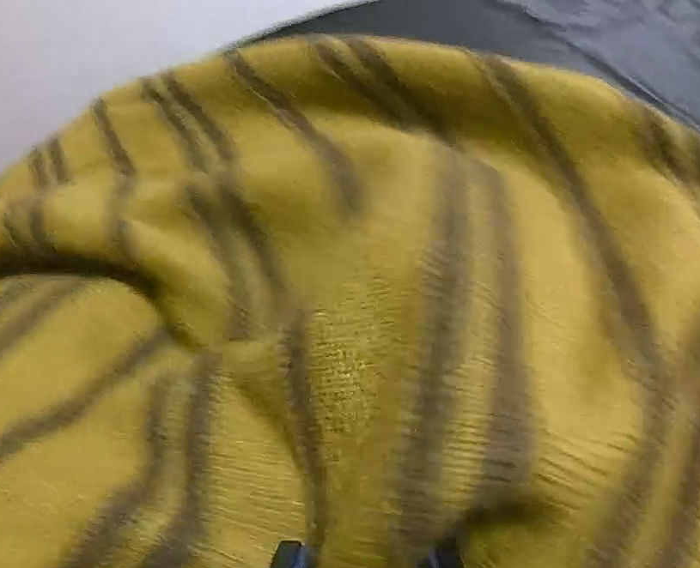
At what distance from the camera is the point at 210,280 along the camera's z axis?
6.73 inches

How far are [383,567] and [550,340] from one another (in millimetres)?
64

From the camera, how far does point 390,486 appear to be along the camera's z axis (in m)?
0.098

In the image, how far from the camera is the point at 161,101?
286 millimetres

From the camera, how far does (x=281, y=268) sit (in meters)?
0.167

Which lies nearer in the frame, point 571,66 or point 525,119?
point 525,119

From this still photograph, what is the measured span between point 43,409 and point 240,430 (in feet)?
0.229

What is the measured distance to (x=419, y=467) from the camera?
0.098 metres

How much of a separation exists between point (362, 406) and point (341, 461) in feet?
0.043

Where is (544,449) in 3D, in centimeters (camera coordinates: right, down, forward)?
(3.9, 3.2, 9.7)

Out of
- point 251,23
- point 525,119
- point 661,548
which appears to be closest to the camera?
point 661,548

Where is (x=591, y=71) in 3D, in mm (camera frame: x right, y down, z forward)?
(133, -129, 264)

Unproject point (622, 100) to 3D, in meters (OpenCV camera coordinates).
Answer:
(0.095, -0.072, 0.166)

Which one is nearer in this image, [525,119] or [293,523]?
[293,523]

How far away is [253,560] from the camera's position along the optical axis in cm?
10.2

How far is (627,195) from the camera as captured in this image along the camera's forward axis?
15.4cm

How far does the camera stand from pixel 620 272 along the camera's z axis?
0.137 meters

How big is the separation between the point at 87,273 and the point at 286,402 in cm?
11.8

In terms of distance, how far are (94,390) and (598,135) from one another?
0.187 metres

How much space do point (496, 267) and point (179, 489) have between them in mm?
97

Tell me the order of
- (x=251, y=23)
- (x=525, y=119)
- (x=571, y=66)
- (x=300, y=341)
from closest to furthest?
(x=300, y=341), (x=525, y=119), (x=571, y=66), (x=251, y=23)

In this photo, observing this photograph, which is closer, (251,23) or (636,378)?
(636,378)

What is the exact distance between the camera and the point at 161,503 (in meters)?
0.115
